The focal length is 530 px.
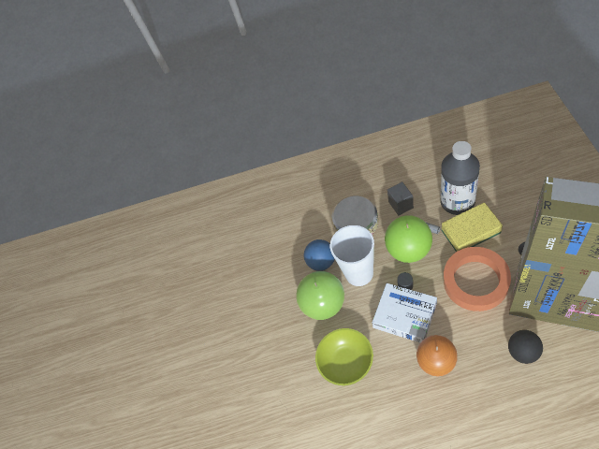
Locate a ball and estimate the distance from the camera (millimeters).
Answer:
(318, 255), 926 millimeters

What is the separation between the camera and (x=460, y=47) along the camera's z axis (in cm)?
208.3

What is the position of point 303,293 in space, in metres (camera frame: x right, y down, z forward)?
(0.008, 0.113, 0.875)

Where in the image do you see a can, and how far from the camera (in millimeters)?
[356,213], 976 millimeters

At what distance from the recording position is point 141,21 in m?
2.142

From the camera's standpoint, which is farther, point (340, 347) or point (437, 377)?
point (340, 347)

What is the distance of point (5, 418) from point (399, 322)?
2.282ft

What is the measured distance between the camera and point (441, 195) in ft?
3.164

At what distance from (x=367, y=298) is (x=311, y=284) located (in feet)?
0.373

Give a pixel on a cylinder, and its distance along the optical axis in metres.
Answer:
[405, 281], 0.896 metres

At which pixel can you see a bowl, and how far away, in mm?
(343,356), 872 mm

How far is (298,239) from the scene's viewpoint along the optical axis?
3.328ft

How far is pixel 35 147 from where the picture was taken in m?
2.270

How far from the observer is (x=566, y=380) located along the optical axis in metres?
0.781

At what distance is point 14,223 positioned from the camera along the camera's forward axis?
206.8 cm

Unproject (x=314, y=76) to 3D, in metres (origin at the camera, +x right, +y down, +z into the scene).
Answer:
(0.065, -0.604, 2.161)

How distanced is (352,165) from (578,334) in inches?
20.52

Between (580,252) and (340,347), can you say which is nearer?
(580,252)

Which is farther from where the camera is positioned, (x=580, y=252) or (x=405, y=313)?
(x=405, y=313)

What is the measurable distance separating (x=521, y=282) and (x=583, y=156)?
384 mm

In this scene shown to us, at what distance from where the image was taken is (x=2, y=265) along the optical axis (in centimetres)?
113.2
